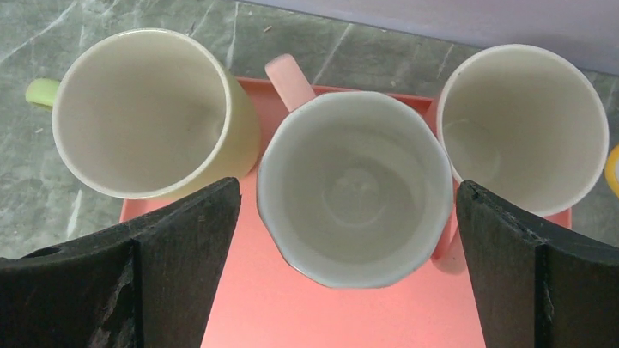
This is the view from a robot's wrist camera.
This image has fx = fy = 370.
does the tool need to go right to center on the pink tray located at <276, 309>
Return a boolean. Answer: false
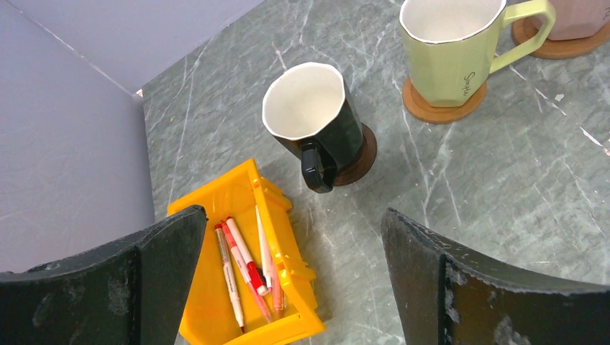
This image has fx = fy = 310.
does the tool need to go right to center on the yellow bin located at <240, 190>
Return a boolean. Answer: false
